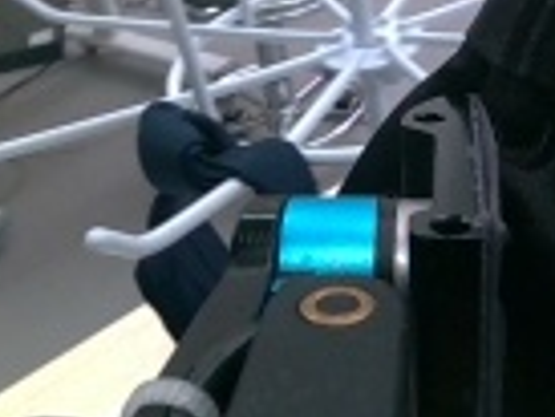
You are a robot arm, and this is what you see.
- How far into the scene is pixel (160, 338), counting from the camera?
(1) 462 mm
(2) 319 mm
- 1
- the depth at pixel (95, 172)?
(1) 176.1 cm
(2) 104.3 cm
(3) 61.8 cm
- 1
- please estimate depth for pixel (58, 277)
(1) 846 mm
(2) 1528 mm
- 2
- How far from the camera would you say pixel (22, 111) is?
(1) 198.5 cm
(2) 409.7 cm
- 1
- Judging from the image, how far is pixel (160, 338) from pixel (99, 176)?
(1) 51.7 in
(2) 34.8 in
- 1
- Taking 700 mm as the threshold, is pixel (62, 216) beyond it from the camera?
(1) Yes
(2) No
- 1
